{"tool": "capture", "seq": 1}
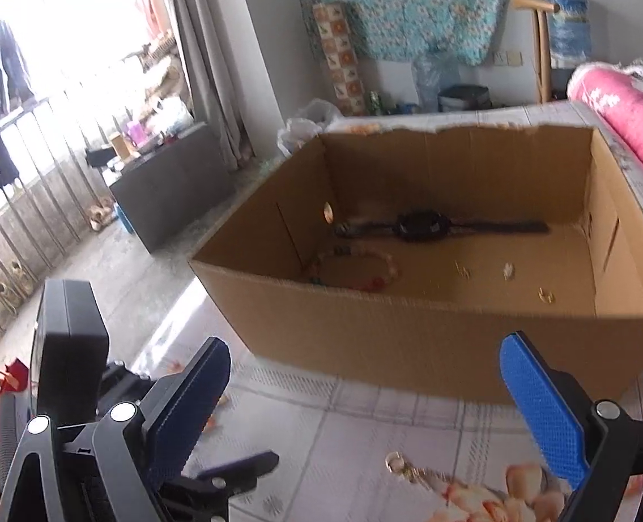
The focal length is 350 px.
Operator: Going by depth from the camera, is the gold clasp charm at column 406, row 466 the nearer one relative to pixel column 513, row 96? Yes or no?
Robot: yes
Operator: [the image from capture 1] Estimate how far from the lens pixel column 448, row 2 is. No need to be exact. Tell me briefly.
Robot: It's 1457mm away.
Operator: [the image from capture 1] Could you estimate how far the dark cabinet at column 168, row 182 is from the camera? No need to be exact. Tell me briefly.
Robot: Its depth is about 1482mm.
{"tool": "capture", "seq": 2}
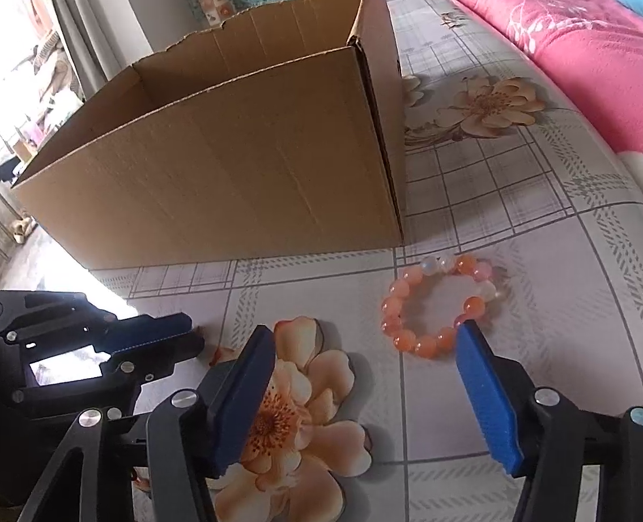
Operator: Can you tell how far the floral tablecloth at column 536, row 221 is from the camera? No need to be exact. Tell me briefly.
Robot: 148mm, roughly.
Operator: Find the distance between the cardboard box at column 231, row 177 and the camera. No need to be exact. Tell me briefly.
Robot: It's roughly 156mm from the lens.
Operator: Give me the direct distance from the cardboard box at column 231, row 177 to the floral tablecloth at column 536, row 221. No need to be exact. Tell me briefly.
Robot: The distance is about 151mm.
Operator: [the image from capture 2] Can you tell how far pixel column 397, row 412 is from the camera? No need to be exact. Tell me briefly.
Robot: 135mm from the camera.
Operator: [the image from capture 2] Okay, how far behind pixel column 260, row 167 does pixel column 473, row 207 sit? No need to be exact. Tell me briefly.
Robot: Pixel column 473, row 207 sits 28mm further back.
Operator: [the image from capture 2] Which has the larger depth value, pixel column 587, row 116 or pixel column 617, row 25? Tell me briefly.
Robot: It would be pixel column 617, row 25.
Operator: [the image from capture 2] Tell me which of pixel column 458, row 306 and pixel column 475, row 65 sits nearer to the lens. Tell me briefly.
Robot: Pixel column 458, row 306.
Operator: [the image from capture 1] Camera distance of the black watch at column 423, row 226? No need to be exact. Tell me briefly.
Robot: It's 348mm away.
